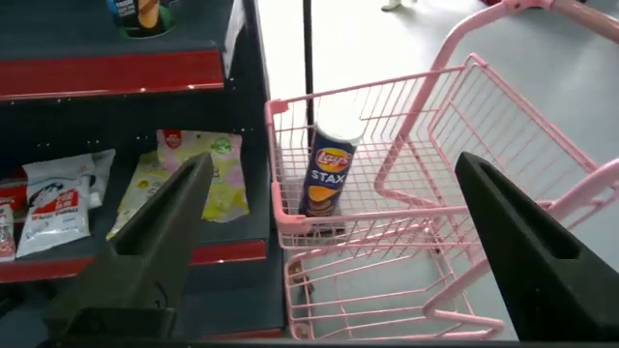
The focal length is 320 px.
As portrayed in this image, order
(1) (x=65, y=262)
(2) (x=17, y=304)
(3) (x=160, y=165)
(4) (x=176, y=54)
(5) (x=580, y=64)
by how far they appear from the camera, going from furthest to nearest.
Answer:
(5) (x=580, y=64) > (2) (x=17, y=304) > (3) (x=160, y=165) > (1) (x=65, y=262) > (4) (x=176, y=54)

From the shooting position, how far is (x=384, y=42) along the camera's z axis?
8.070ft

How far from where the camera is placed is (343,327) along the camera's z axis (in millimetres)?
1043

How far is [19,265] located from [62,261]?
8.2 cm

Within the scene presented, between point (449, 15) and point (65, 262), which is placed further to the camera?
point (449, 15)

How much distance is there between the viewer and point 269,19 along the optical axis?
2532mm

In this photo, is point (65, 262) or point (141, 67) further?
point (65, 262)

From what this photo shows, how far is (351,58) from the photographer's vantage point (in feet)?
7.619

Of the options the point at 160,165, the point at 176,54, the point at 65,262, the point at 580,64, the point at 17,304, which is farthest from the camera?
the point at 580,64

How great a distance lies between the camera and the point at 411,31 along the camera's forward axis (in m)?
2.527

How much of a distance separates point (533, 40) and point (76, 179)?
10.258 ft

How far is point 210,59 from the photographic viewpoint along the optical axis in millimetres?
361

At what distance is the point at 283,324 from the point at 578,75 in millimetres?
2736

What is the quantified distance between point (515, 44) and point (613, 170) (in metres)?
2.672

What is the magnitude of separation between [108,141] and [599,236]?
6.084ft

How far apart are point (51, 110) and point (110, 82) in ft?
1.700

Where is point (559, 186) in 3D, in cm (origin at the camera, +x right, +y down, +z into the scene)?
(121.5, 5.9, 151.4)

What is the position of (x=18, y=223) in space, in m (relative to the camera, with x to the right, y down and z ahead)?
(-0.618, 0.107, 0.682)

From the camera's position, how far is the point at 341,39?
2.468 meters

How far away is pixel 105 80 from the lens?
0.360m

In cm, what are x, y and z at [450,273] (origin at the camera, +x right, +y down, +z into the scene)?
(52.6, 36.5, 115.9)

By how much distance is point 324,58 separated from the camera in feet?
7.585
